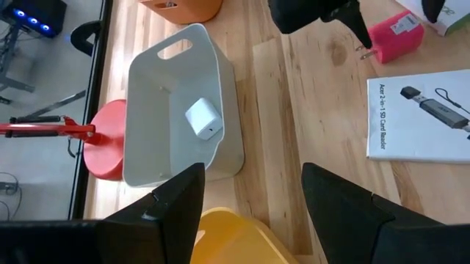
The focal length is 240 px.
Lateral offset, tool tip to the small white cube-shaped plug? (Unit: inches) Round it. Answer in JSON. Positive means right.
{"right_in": -2}
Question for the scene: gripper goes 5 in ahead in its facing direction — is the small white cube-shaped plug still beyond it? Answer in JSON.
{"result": true}
